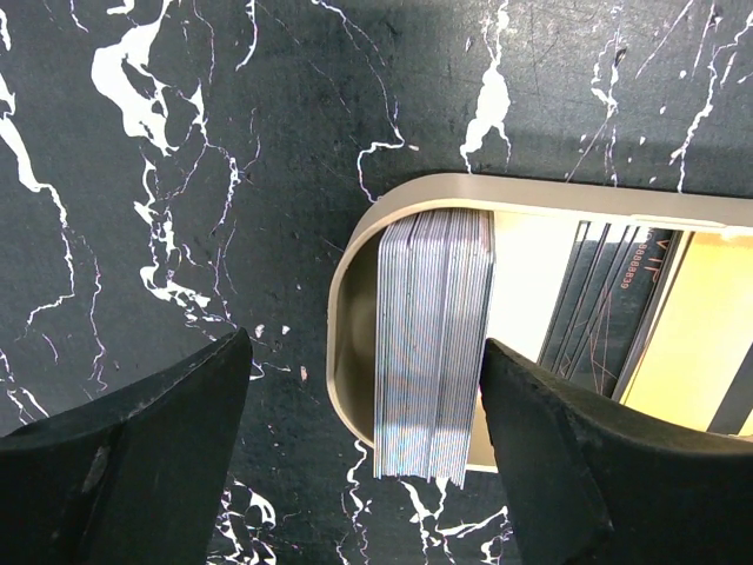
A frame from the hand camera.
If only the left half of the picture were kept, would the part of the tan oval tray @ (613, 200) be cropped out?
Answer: yes
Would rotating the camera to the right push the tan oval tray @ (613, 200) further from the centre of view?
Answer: no
